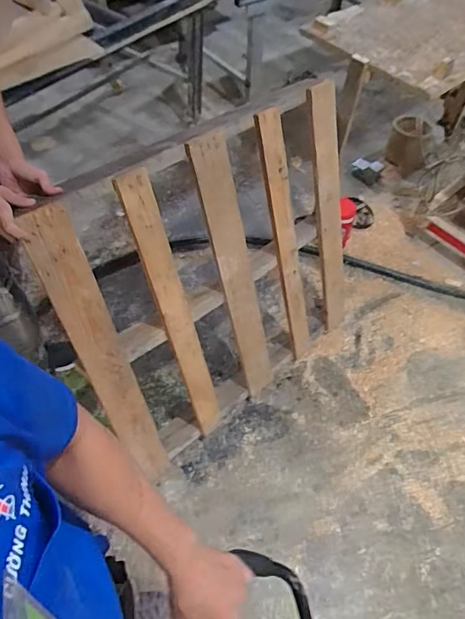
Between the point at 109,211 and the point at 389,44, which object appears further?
the point at 109,211

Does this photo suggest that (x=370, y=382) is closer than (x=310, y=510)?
No

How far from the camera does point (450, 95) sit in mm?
1863

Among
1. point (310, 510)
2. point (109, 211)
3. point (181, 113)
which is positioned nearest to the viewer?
point (310, 510)

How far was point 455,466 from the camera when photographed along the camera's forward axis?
1555 millimetres

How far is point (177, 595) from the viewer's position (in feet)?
1.78

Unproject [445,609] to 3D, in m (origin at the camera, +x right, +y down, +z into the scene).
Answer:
(0.611, 0.861, 1.318)

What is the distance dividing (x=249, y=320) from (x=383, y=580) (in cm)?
86.1

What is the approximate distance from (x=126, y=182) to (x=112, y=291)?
961 millimetres

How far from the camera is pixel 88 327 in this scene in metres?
1.07

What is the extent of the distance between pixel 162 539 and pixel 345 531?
106.3 cm

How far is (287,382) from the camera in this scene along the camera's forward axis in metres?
1.70

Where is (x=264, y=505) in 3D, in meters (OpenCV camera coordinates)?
(0.101, 0.617, 1.451)

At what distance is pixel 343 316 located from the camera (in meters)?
1.87

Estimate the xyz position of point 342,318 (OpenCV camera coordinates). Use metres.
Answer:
(0.446, 0.036, 1.865)

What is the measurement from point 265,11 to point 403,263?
1403 mm

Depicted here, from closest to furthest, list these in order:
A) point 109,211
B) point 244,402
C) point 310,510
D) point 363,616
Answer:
point 363,616, point 310,510, point 244,402, point 109,211

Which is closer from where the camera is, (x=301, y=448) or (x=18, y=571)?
(x=18, y=571)

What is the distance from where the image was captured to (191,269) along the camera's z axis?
2.02 meters

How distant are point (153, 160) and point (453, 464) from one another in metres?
1.37

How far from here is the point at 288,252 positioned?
143.6 centimetres

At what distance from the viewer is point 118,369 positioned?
46.65 inches

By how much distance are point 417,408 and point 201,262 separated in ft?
3.44
